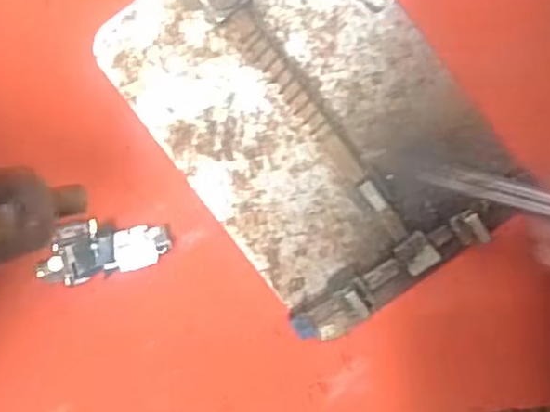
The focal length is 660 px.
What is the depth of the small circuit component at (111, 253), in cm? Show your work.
Edges: (34, 269), (171, 236)
Physical size: about 4.4 cm
Apparent size = sqrt((171 - 34)^2 + (269 - 236)^2) = 141 px
Depth = focal length * physical size / apparent size = 660 * 4.4 / 141 = 20.6 cm
